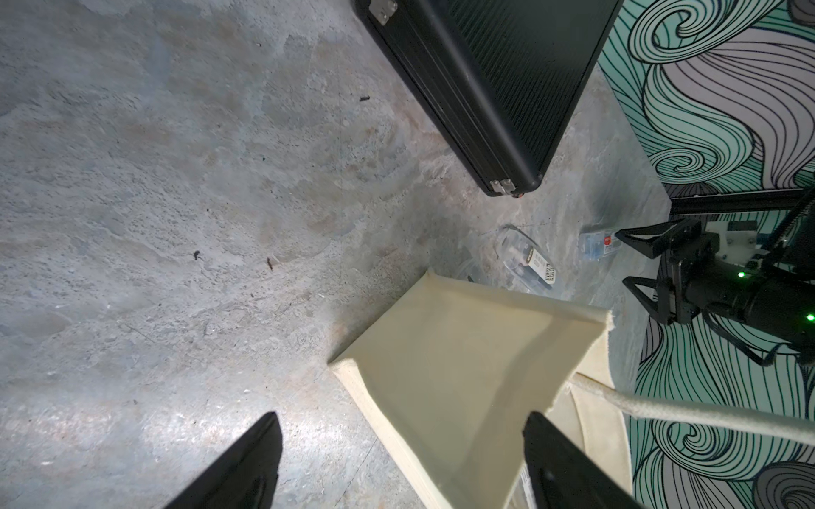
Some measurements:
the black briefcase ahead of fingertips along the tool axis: 0.21 m
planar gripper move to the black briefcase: right: 0.07 m / up: 0.12 m
